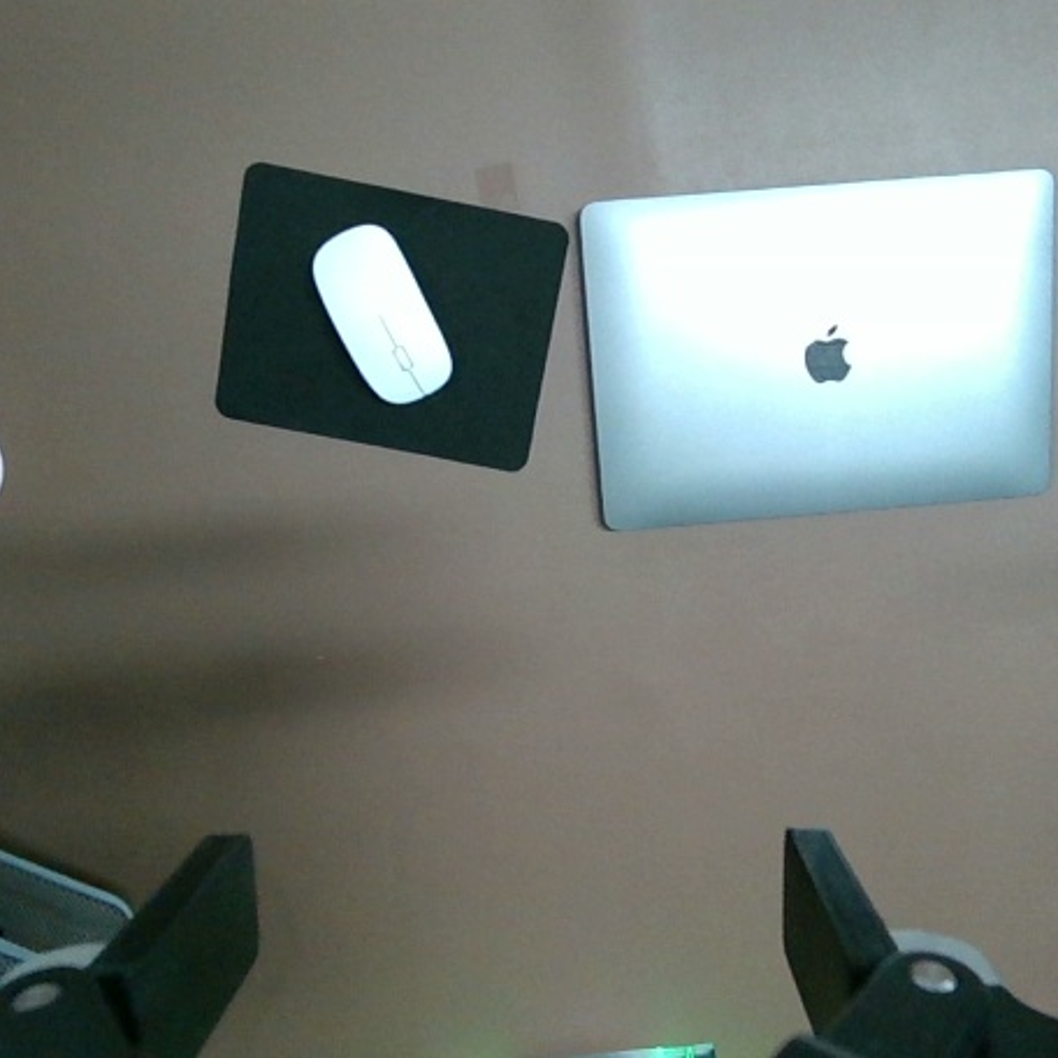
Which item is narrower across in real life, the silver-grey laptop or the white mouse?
the white mouse
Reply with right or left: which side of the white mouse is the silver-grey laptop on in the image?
right
